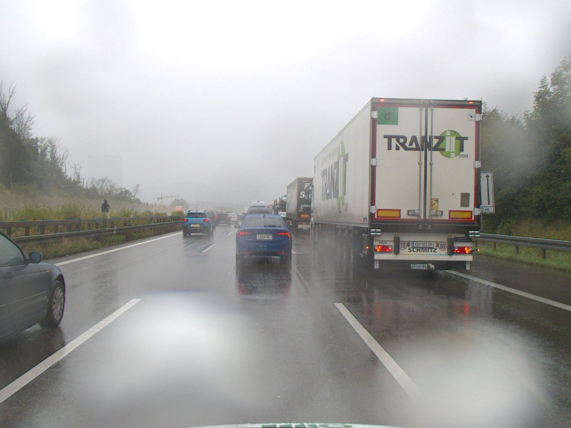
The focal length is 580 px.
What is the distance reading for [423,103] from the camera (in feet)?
43.1

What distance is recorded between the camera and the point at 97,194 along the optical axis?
30.4 meters

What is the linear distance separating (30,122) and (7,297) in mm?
25627

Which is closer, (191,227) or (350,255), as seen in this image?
(350,255)

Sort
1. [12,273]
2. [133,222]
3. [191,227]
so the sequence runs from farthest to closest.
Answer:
[191,227] > [133,222] > [12,273]

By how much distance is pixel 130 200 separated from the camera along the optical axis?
101 ft

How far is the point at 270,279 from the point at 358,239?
4349mm

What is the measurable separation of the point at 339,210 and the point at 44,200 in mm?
21315

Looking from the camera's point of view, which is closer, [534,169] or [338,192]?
[338,192]

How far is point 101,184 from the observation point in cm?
3046

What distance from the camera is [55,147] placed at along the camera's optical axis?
29.6 meters

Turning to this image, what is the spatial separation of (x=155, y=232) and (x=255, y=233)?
2165 centimetres

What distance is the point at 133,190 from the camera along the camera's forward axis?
30880 millimetres

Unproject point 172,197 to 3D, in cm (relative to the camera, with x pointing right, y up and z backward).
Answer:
(-615, 87, -3132)

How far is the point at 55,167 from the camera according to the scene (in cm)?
2963

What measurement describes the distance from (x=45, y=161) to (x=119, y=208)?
4.30 meters

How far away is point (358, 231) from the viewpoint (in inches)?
527

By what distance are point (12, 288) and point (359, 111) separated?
9107 millimetres

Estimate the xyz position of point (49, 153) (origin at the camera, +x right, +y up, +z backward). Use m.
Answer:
(-12.17, 2.97, -29.55)

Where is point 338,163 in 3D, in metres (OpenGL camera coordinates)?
(1.21, 1.12, -13.28)

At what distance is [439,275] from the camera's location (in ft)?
96.0

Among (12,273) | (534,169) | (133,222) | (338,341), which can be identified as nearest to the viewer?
(12,273)
